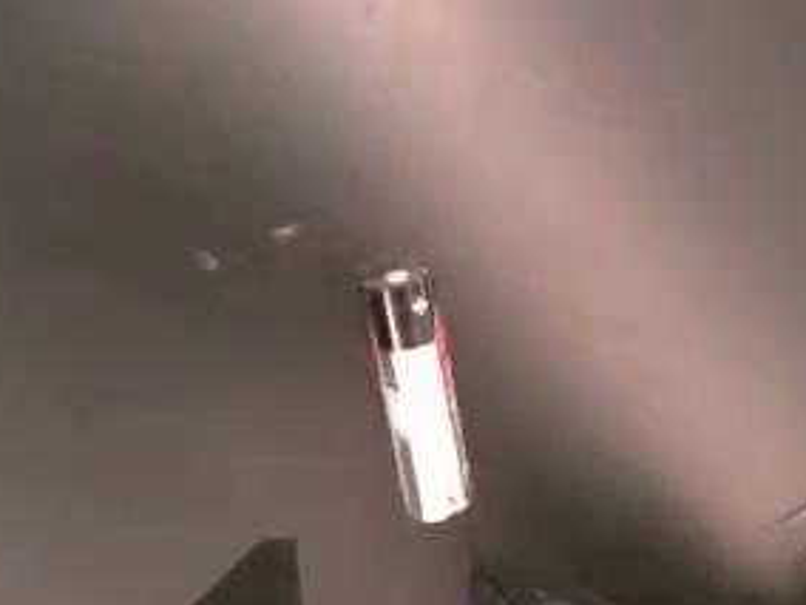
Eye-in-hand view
<question>Need to know how long the black-and-copper battery is before moving on.</question>
<answer>Approx. 5.4 centimeters</answer>
<question>How wide is the black-and-copper battery, for grasping purposes?</question>
<answer>Approx. 1.5 centimeters</answer>
